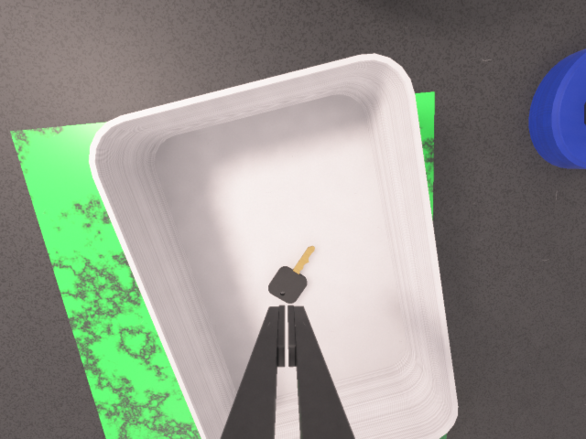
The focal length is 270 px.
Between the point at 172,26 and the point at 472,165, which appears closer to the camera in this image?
the point at 172,26

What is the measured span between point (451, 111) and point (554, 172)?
106 millimetres

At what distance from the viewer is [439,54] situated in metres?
0.196

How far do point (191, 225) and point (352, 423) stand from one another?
19.7 cm

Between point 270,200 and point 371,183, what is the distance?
0.080 meters

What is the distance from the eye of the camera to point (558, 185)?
22.3 cm

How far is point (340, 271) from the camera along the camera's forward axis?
0.223 m

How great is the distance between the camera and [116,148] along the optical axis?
0.145m

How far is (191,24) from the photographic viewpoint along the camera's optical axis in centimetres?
18.2

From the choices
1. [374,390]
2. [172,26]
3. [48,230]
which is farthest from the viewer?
[374,390]

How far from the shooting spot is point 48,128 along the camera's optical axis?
189mm

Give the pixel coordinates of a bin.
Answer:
[257,214]

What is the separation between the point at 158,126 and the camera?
0.155 metres

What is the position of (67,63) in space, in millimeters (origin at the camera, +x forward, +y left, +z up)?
(182, 155, 107)

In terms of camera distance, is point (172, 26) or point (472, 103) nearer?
point (172, 26)

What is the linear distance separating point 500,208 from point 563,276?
0.096 meters

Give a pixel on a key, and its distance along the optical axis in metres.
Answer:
[290, 280], 0.218 metres

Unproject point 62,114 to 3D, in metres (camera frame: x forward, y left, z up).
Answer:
(0.189, 0.164, 0.075)

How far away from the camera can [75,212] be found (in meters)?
0.202
